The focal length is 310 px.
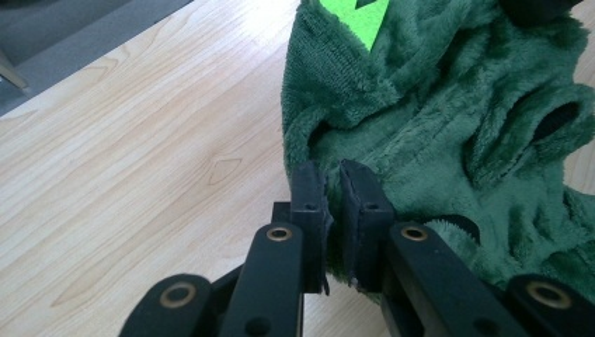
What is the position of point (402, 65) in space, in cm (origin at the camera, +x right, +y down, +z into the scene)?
(4.5, -4.5, 13.1)

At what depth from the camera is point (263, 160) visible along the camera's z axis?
0.237 metres

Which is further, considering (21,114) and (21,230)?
(21,114)

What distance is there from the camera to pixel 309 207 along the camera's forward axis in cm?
7.9

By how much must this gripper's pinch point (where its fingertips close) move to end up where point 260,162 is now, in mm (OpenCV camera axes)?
(-39, -13, 123)

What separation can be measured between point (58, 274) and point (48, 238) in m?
0.030

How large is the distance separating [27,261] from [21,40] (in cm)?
137.7

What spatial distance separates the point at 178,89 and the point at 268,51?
9.0cm

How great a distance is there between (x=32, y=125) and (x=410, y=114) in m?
0.309

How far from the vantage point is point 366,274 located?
0.080 metres

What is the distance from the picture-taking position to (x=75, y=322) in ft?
0.634

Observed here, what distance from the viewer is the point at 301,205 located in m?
0.078

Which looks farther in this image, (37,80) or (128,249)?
(37,80)

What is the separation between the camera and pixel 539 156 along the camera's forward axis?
0.489 ft

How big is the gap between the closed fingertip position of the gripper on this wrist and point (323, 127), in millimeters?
23

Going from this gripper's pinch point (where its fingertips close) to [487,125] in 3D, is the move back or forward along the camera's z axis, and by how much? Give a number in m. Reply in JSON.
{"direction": "forward", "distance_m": 0.026}

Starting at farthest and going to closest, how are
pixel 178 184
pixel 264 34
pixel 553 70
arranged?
pixel 264 34 → pixel 178 184 → pixel 553 70

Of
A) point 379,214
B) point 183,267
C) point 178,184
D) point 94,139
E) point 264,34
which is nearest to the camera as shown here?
point 379,214

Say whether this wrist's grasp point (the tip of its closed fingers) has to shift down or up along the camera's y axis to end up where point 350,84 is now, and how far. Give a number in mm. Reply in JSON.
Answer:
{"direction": "up", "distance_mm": 43}

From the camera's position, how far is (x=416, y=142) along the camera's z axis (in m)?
0.119

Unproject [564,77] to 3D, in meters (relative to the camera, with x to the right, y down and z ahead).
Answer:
(0.124, -0.042, 0.141)

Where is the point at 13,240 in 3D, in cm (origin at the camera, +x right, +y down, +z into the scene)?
(-20.6, 5.2, 21.9)

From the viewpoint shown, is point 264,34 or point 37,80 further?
point 37,80

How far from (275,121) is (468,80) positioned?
149 mm

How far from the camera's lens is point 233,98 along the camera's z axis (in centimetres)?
26.5

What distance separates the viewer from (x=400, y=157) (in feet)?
0.351

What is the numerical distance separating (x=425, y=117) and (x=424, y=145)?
0.052 feet
